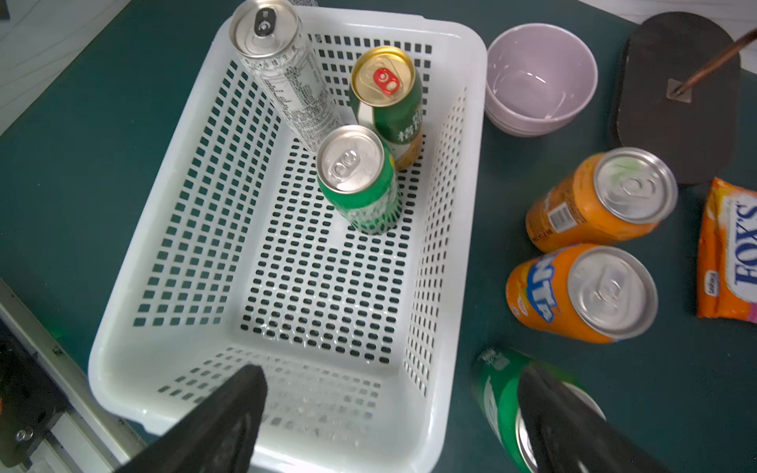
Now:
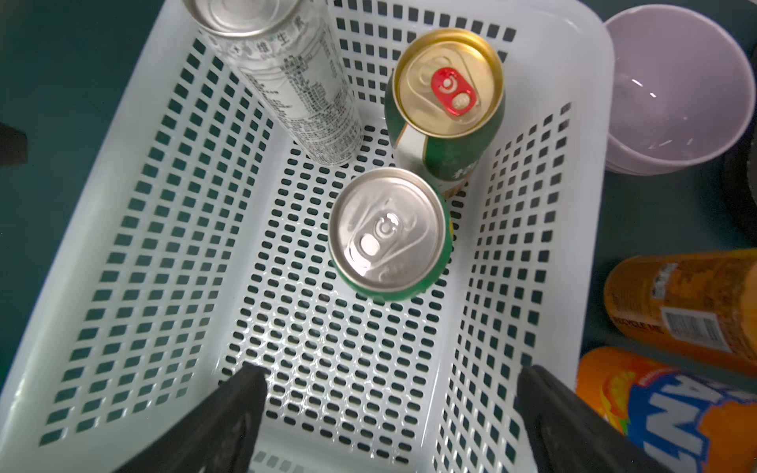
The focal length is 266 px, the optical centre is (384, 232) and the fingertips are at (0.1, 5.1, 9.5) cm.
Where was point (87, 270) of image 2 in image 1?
[164, 212]
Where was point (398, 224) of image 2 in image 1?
[356, 156]
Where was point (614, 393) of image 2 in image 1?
[522, 276]
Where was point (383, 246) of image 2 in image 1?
[348, 169]
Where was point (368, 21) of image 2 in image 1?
[339, 49]
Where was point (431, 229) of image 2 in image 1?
[375, 156]
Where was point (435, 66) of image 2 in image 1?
[375, 68]
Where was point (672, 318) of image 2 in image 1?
[552, 218]
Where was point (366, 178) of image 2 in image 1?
[336, 134]
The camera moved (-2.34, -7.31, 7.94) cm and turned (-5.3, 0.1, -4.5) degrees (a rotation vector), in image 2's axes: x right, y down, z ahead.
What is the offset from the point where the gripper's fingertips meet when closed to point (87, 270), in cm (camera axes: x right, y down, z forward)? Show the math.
In image 1: (164, 212)
Lens distortion: small
Corrected for the turn = (164, 212) rotated by (5.3, -0.1, 4.5) degrees = (163, 169)
Parallax in y = 169 - 270 = -101 px
Pixels from centre = 169 - 232 = -63 px
Depth = (focal length * move down - pixels from centre * move ahead) / parallax = (266 * (-7.31) - (-63) * 7.94) / (-101) = (-1944.46 - (-500.22)) / (-101) = -1444.24 / (-101) = 14.3 cm
Right of the camera = (x - centre x) * depth / focal length = (87 - 384) * 14.3 / 266 = -16.0 cm
Down from the camera = (y - centre y) * depth / focal length = (270 - 232) * 14.3 / 266 = 2.0 cm
Offset = (right, down, depth) - fingertips = (-16.0, 2.0, 14.3) - (0.1, 5.1, 9.5) = (-16.1, -3.1, 4.8) cm
Would closing now pinch that exact spot? no
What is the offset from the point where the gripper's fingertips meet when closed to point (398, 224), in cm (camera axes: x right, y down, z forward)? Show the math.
In image 1: (356, 156)
Lens distortion: small, but non-square pixels can throw off triangulation
Estimated depth ~ 12.4 cm
Right of the camera = (x - centre x) * depth / focal length = (398 - 384) * 12.4 / 266 = 0.7 cm
Down from the camera = (y - centre y) * depth / focal length = (224 - 232) * 12.4 / 266 = -0.4 cm
Offset = (right, down, depth) - fingertips = (0.7, -0.4, 12.4) - (0.1, 5.1, 9.5) = (0.6, -5.5, 2.9) cm
Would closing now pinch that exact spot? no
